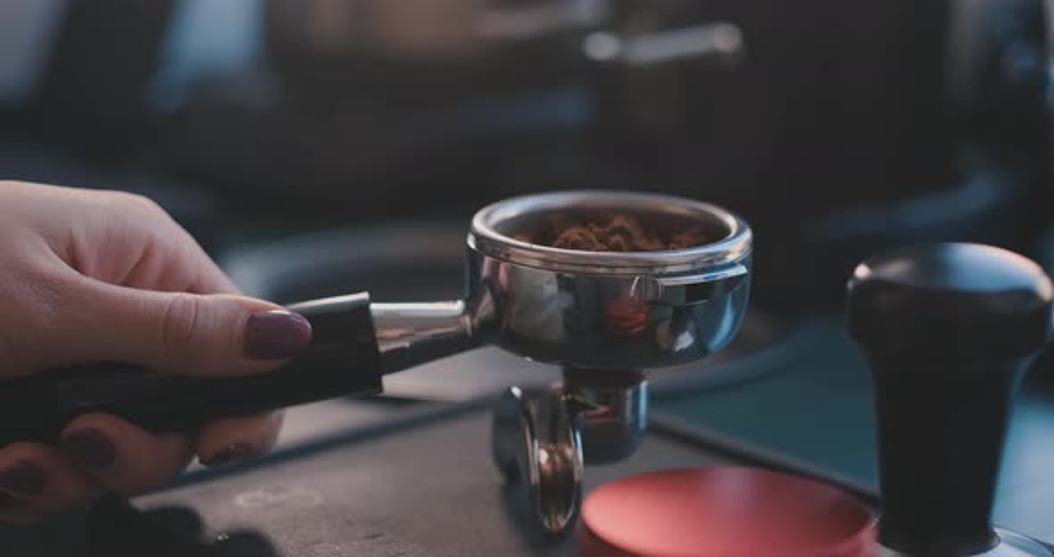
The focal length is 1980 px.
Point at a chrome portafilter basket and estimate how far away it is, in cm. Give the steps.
Location: (597, 331)
Opposite edges: (518, 481), (669, 199)
Span in pixels = sqrt((669 - 518)**2 + (481 - 199)**2) = 320 px
Physical span ~ 7.9 cm
Depth = focal length * physical span / span in pixels = 1980 * 7.9 / 320 = 48.9 cm
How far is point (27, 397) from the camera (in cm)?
49.8
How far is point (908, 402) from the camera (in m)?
0.48
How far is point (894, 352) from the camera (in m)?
0.47
